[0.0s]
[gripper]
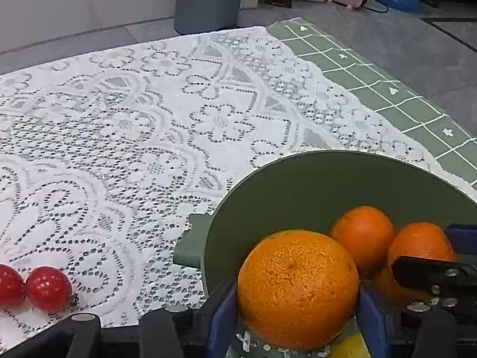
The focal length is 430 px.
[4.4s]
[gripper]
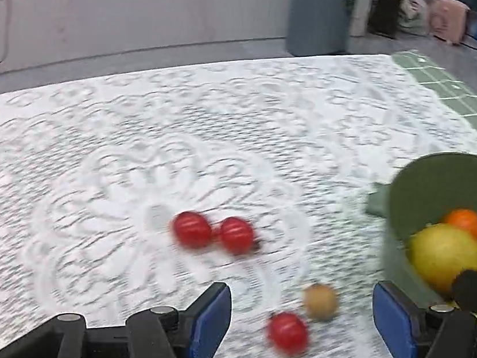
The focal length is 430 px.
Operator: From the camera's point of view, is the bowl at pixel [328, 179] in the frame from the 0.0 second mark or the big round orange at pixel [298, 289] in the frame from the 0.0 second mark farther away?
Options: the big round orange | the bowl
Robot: the bowl
